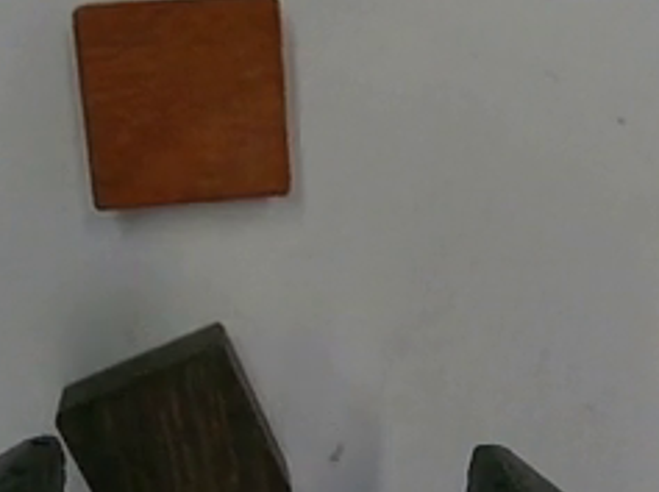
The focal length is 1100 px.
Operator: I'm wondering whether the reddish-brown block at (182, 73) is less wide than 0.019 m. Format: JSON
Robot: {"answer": false}
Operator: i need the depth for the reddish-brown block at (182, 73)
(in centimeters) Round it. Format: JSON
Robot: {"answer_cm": 16}
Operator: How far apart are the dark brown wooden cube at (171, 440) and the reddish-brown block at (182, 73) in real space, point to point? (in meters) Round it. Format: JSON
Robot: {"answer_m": 0.06}
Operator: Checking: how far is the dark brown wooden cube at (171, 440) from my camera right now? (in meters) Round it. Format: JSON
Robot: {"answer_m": 0.18}
